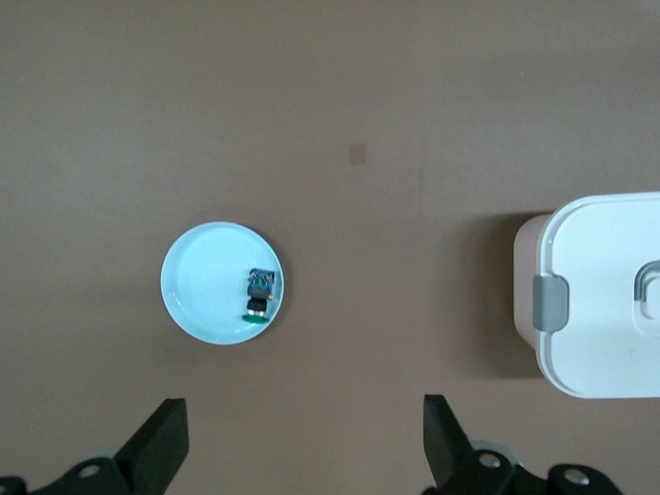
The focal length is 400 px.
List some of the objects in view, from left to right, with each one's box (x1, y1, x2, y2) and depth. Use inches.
- light blue plate: [161, 222, 284, 344]; 23.9 in
- small toy figure: [242, 268, 275, 323]; 22.8 in
- white plastic storage box: [515, 193, 660, 398]; 17.5 in

